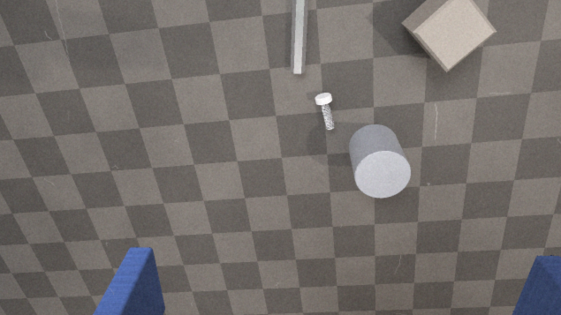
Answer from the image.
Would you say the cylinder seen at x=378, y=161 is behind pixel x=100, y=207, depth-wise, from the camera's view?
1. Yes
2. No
2.
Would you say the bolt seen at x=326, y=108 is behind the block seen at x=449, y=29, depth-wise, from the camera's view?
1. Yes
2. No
1.
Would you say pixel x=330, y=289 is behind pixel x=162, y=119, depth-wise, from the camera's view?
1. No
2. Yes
2.
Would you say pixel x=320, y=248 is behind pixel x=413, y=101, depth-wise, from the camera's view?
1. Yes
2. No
1.
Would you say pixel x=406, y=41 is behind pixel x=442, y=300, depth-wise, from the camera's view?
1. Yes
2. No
2.
